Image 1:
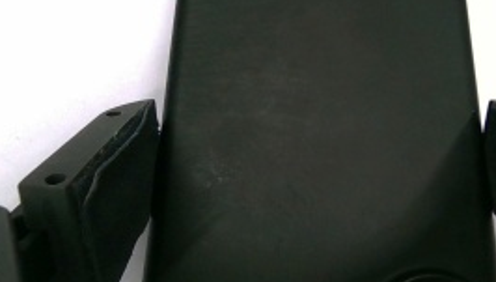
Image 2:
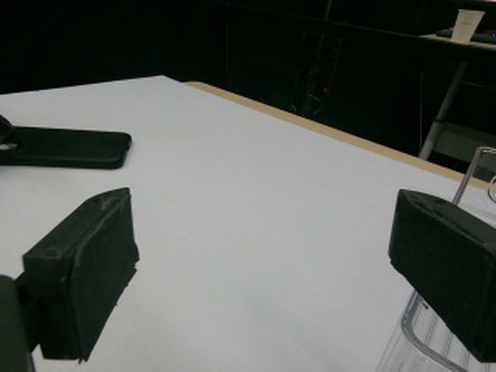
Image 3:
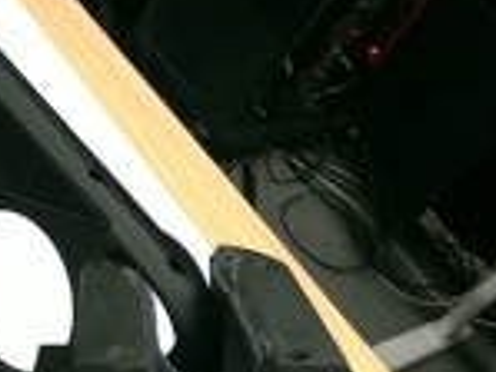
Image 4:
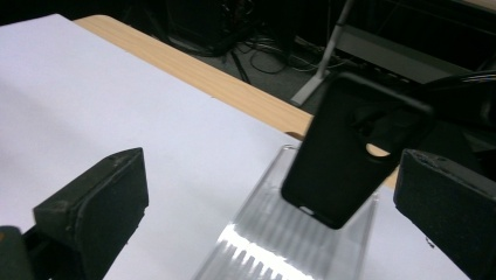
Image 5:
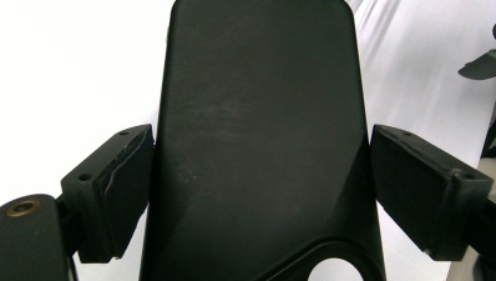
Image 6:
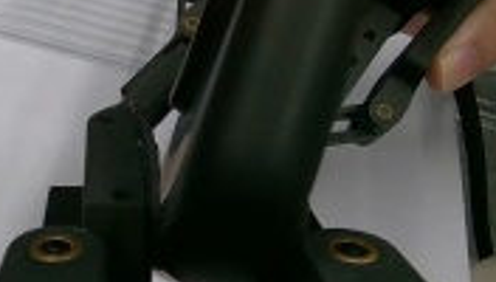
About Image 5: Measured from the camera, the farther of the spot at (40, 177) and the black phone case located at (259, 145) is the spot at (40, 177).
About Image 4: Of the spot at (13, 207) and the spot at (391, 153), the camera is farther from the spot at (13, 207).
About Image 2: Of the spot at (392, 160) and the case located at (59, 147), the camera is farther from the spot at (392, 160).
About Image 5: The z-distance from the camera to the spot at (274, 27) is 10.1 cm.
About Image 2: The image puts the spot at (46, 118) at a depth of 42.7 cm.
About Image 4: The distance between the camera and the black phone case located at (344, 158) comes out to 21.7 cm.
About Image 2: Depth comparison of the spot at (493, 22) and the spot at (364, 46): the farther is the spot at (364, 46).
